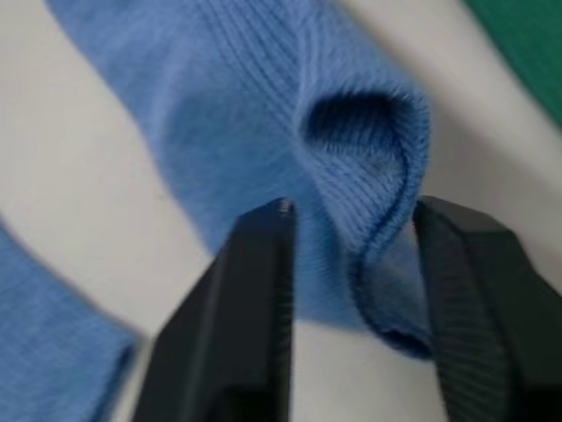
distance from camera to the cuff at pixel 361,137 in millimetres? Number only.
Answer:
113
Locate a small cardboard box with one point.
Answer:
Small cardboard box not visible
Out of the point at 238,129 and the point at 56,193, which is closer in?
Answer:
point at 238,129
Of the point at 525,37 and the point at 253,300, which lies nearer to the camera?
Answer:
point at 253,300
